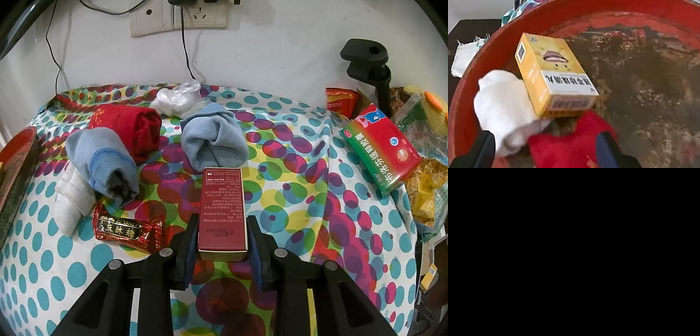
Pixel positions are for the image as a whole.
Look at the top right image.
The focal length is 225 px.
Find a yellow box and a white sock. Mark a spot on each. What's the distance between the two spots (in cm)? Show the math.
Yellow box: pixel (554, 74), depth ≈ 19.2 cm
White sock: pixel (504, 110), depth ≈ 18.1 cm
Difference in the image plane ≈ 5.1 cm
Depth difference = 19.2 − 18.1 = 1.1 cm
Straight-line distance = √(difference in the image plane² + depth difference²) = √(5.1² + 1.1²) = 5.2 cm
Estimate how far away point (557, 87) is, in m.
0.179
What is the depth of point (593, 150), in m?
0.140
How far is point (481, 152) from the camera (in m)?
0.095
